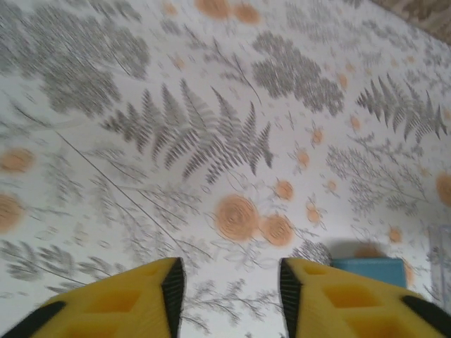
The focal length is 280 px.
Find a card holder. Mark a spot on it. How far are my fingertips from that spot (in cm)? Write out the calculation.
Where the fingertips would meet: at (233, 269), depth ≈ 9.4 cm
Card holder: at (370, 266), depth ≈ 24.3 cm
Ahead = object depth − fingertip depth = 24.3 − 9.4 = 14.9 cm
Right of the fingertips ≈ 12.5 cm
Down from the fingertips ≈ 5.3 cm
Total distance = √(ahead² + right² + down²) = √(14.9² + 12.5² + 5.3²) = 20.2 cm
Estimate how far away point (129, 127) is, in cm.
23.4
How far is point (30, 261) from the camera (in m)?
0.184
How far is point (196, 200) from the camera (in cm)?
23.5
